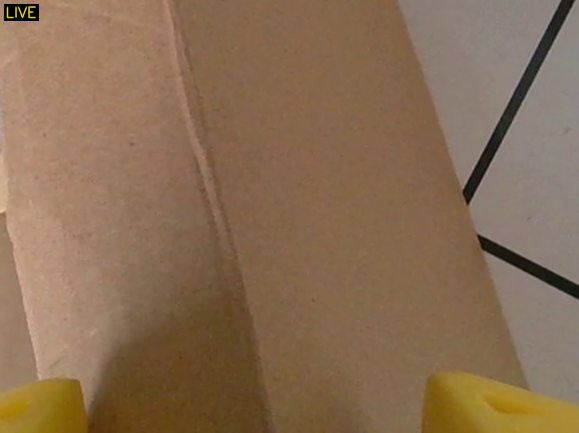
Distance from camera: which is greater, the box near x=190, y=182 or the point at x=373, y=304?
The point at x=373, y=304.
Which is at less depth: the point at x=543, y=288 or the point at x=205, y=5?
The point at x=205, y=5 sits closer.
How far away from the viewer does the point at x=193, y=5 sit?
Approximately 3.9 inches.
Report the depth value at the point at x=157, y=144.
It's about 3.6 inches away.
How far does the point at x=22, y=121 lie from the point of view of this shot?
Maybe 4.2 inches.
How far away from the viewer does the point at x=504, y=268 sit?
8.4 inches or so.
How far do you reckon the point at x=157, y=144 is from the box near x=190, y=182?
Straight line: 0.3 inches.
